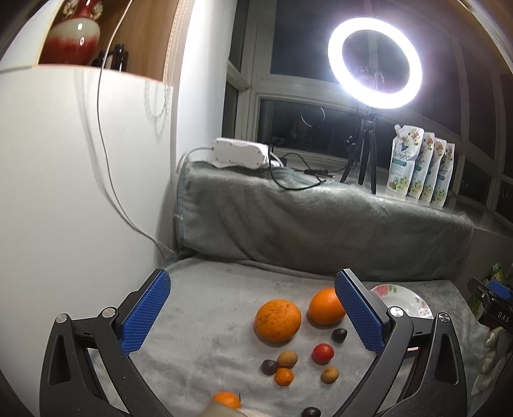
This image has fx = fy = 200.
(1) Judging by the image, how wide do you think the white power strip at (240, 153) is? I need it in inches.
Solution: About 2.2 inches across.
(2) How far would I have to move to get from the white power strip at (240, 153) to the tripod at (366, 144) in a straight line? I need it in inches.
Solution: My estimate is 12.7 inches.
